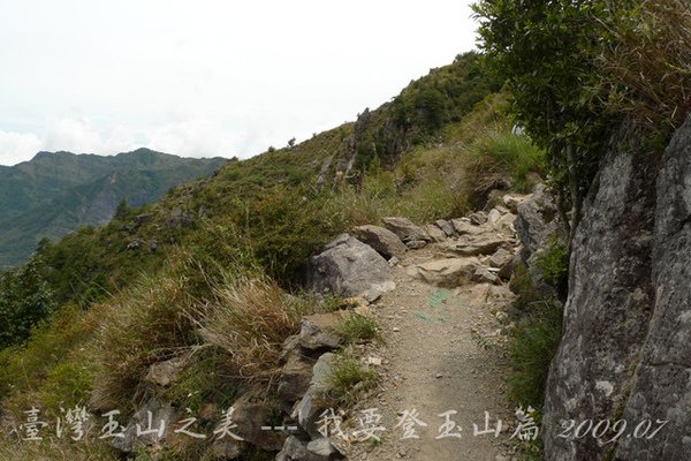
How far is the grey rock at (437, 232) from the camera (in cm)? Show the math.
Opposite edges: (429, 224), (441, 241)
True span: about 34.6 cm
Span in the image = sqrt((441 - 429)^2 + (241 - 224)^2) = 21 px
Focal length: about 520 px
Distance = focal length * true span / span in the image = 520 * 34.6 / 21 = 856.8 cm
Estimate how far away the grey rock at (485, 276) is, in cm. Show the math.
Opposite edges: (472, 278), (499, 280)
True span: about 34.5 cm
Span in the image = sqrt((499 - 472)^2 + (280 - 278)^2) = 27 px
Distance = focal length * true span / span in the image = 520 * 34.5 / 27 = 664.4 cm
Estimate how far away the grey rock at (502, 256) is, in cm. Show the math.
Opposite edges: (490, 266), (509, 250)
True span: about 34.4 cm
Span in the image = sqrt((509 - 490)^2 + (266 - 250)^2) = 25 px
Distance = focal length * true span / span in the image = 520 * 34.4 / 25 = 715.5 cm
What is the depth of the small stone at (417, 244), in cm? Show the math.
Opposite edges: (405, 245), (427, 243)
True span: about 34.0 cm
Span in the image = sqrt((427 - 405)^2 + (245 - 243)^2) = 22 px
Distance = focal length * true span / span in the image = 520 * 34.0 / 22 = 803.6 cm
